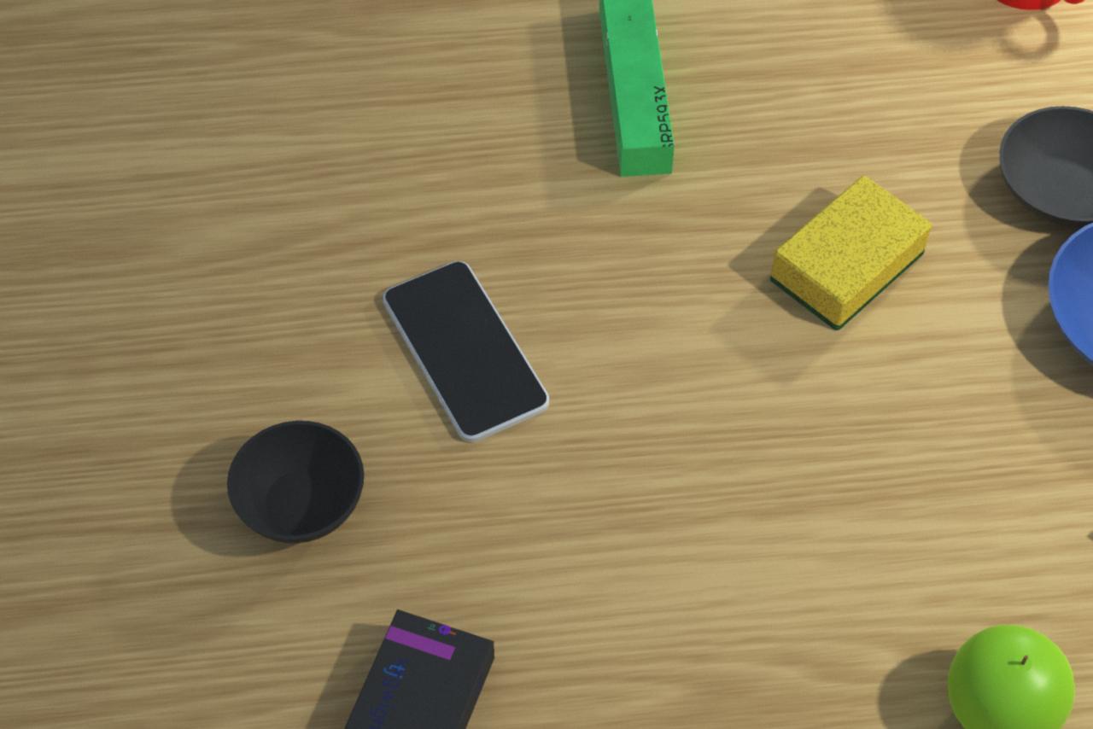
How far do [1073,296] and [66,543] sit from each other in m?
0.793

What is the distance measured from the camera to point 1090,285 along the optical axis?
4.856 feet

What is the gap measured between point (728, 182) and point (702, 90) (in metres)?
0.101

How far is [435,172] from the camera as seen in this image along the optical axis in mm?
1552

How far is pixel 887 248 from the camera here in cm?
146.0

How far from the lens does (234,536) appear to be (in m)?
1.365

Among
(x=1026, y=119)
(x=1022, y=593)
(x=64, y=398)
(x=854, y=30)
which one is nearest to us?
(x=1022, y=593)

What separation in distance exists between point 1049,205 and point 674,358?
0.345 meters

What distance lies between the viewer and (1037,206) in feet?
4.884

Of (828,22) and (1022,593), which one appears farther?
(828,22)

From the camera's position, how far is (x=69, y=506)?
137.9cm

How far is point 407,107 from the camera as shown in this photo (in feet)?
5.218

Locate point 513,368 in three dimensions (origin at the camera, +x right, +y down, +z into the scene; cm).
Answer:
(-2.5, 0.3, 143.6)

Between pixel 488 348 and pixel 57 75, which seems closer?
pixel 488 348

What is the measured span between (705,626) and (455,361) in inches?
11.25

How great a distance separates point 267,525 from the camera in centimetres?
136.0

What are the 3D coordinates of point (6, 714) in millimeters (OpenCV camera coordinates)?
(-372, 241, 1290)
